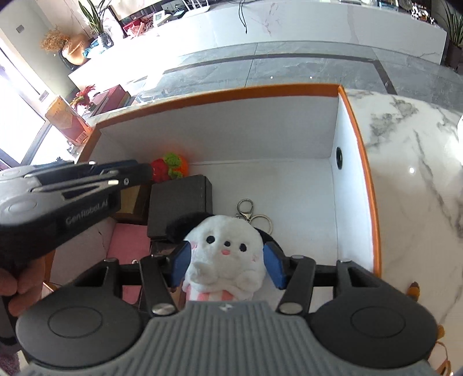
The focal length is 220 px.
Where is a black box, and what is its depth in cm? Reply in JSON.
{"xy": [174, 199], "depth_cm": 24.8}
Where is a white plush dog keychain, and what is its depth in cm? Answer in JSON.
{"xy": [227, 268], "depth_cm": 16.5}
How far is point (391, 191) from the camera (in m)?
0.211
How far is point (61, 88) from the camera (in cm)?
174.9
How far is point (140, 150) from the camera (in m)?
0.287
